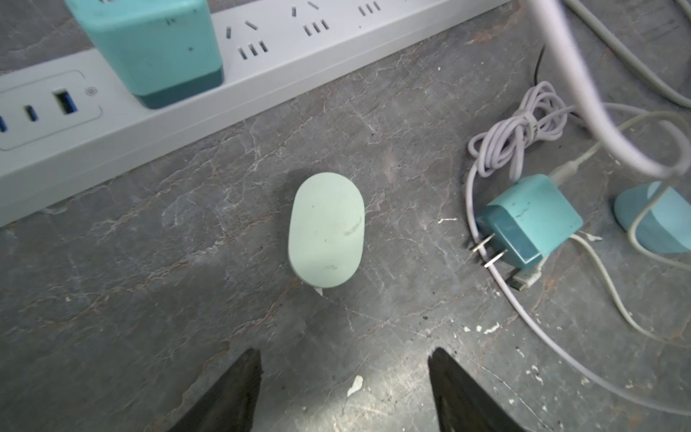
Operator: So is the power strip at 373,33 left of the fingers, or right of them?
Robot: Right
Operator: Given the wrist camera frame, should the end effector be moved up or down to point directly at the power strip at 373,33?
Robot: Up
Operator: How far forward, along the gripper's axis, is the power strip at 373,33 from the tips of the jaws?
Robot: Roughly 13.4 cm
